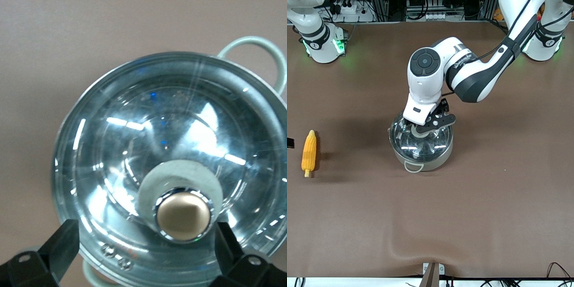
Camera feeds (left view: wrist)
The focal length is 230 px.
Q: fingertip offset to the knob at <185, 213> in gripper frame? Answer in cm. Just the number. Count right and up and forward as positive. [2.7, 1.6, -0.3]
